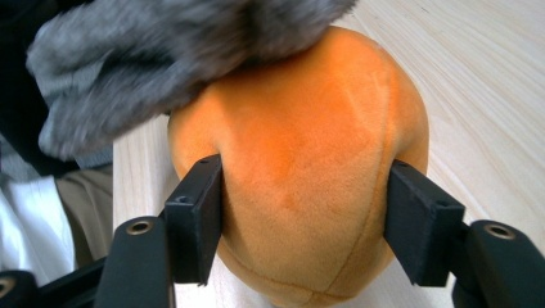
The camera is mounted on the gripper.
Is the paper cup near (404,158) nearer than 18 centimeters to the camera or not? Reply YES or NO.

I can't see the paper cup here.

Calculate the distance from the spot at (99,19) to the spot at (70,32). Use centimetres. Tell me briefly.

About 1.4 centimeters apart.

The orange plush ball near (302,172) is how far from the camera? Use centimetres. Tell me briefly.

Looks like 8.1 centimeters.

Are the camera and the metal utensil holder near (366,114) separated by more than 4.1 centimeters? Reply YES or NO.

There isn't a metal utensil holder in this view.

